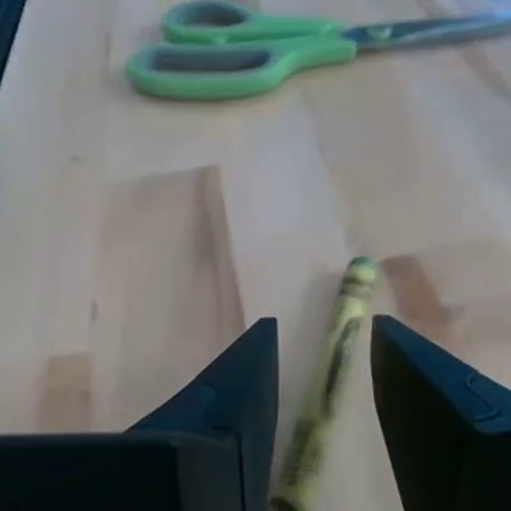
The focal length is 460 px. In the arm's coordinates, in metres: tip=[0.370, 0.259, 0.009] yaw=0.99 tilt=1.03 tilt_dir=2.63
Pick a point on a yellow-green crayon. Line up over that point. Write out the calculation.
Yellow-green crayon: at (305, 460)
Spot straight below the gripper: (324, 362)
Error right in the image ≈ -0.006 m
Error up in the image ≈ -0.024 m
Image right, in the arm's axes = (cos(yaw), sin(yaw)) = (cos(0.99), sin(0.99)) = (0.549, 0.836)
Image up, in the arm's axes = (-sin(yaw), cos(yaw)) = (-0.836, 0.549)
Move = error right × image right + error up × image up = -0.006 × (0.549, 0.836) + (-0.024) × (-0.836, 0.549) = (0.017, -0.018) m
New position = tip + move = (0.370, 0.259) + (0.017, -0.018) = (0.387, 0.241) m
Distance to move = √(0.017² + (-0.018)²) = 0.025 m
Lined up before the move (within 0.02 m)? 0.025 ≥ 0.02, so no
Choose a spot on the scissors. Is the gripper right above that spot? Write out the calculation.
Scissors: at (233, 51)
Spot straight below the gripper: (324, 362)
Error right in the image ≈ -0.032 m
Error up in the image ≈ 0.150 m
Image right, in the arm's axes = (cos(yaw), sin(yaw)) = (cos(0.99), sin(0.99)) = (0.549, 0.836)
Image up, in the arm's axes = (-sin(yaw), cos(yaw)) = (-0.836, 0.549)
Move = error right × image right + error up × image up = -0.032 × (0.549, 0.836) + 0.150 × (-0.836, 0.549) = (-0.143, 0.056) m
New position = tip + move = (0.370, 0.259) + (-0.143, 0.056) = (0.227, 0.315) m
Distance to move = √((-0.143)² + 0.056²) = 0.154 m
Lined up (within 0.02 m)? 0.154 ≥ 0.02, so no
